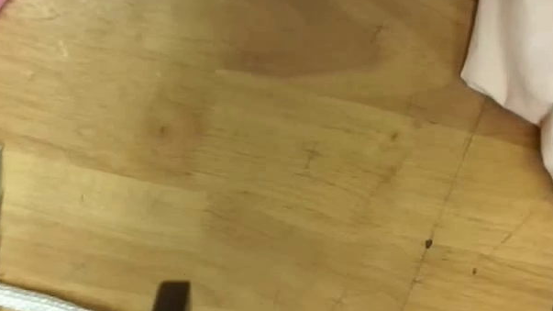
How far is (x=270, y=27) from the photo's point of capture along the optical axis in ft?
1.28

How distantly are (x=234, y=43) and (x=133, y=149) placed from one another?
8.5cm

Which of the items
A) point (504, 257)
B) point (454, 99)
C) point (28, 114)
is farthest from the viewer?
point (504, 257)

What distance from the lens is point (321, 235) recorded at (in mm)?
435

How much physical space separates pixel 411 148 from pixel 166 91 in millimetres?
156

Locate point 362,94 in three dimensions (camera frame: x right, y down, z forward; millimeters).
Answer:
(51, -36, 412)

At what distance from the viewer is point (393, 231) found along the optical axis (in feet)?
1.46

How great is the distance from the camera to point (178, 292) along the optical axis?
14.4 centimetres

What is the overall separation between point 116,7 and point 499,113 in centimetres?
24.1

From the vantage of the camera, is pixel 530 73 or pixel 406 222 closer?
pixel 530 73

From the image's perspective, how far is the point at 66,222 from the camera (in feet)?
1.32

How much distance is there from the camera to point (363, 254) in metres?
0.45

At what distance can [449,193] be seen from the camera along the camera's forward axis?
44.2cm

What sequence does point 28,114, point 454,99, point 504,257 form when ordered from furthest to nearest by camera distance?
point 504,257
point 454,99
point 28,114

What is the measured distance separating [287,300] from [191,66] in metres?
0.17

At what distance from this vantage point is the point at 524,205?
17.89 inches

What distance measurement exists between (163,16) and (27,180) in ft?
0.41

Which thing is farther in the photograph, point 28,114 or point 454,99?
point 454,99

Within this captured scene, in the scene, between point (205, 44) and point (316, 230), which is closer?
point (205, 44)

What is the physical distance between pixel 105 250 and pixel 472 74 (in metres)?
0.25

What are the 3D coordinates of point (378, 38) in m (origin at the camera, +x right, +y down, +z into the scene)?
(0.059, -0.067, 0.403)

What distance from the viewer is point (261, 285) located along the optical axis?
0.44 m

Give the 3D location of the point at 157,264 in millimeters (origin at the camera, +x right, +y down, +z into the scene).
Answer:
(-76, 69, 421)
